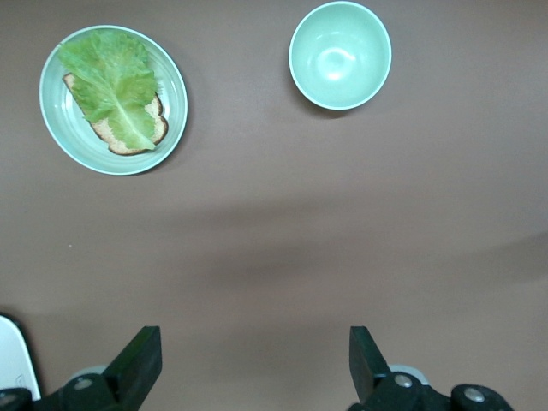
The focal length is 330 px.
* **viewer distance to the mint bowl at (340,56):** 0.470 m
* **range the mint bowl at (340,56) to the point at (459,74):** 0.186 m
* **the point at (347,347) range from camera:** 0.569 m
